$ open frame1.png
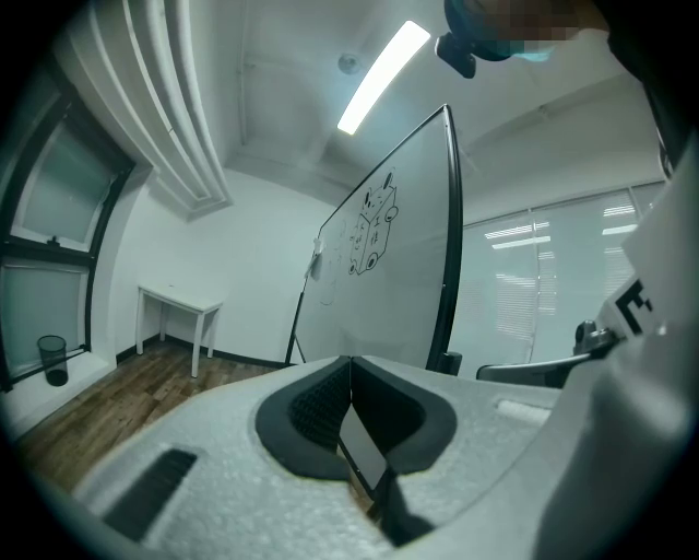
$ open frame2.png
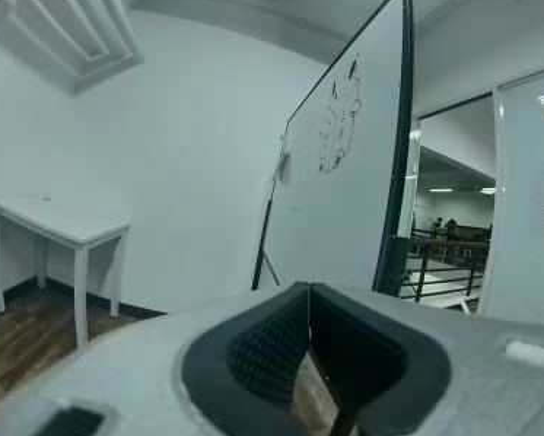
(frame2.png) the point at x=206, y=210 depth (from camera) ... 1.71 m
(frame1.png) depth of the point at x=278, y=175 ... 2.24 m
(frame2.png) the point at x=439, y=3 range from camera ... 1.24 m
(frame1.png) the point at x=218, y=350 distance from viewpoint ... 1.74 m
